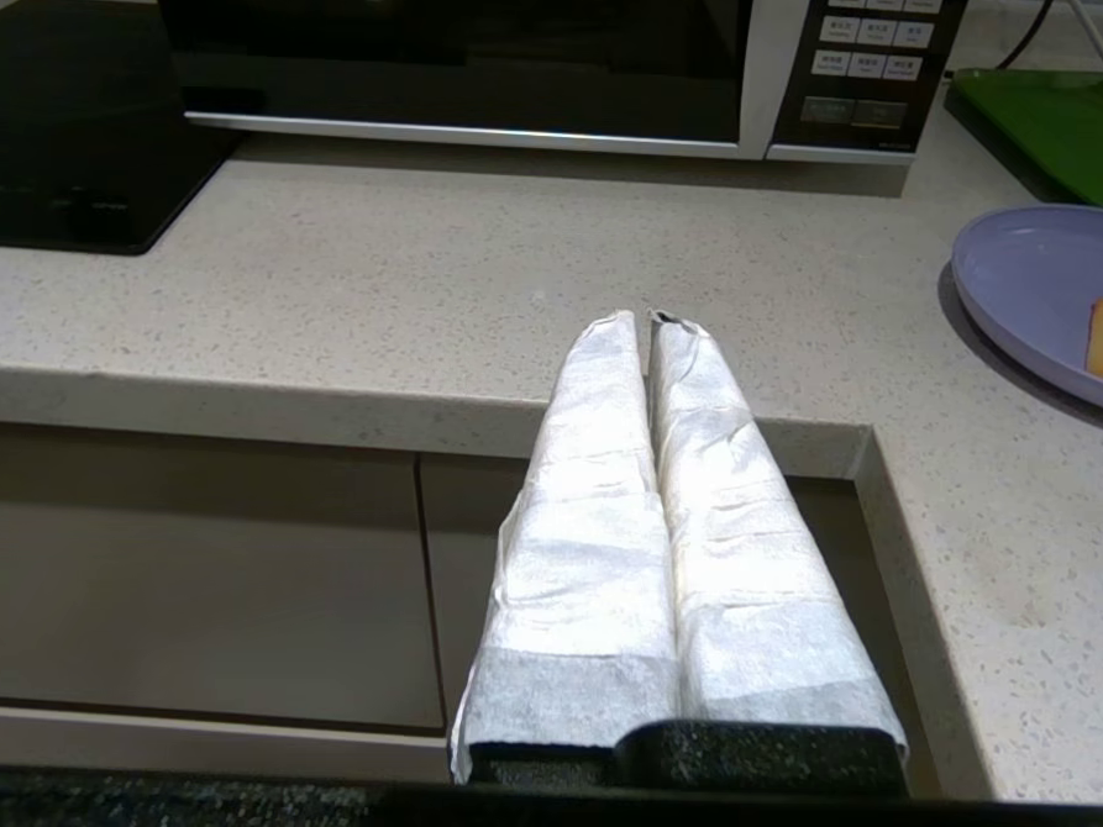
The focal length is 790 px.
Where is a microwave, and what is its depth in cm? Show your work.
Position in the image: (696, 47)
Edges: (173, 51), (949, 51)
Apparent size = 949 - 173 = 776 px
Actual size ~ 47.2 cm
Distance = focal length * actual size / apparent size = 790 * 47.2 / 776 = 48.1 cm
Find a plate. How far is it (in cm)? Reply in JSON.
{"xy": [1048, 257], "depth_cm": 46.2}
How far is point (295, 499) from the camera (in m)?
0.426
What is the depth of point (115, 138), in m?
0.548
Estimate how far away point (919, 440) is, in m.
0.353
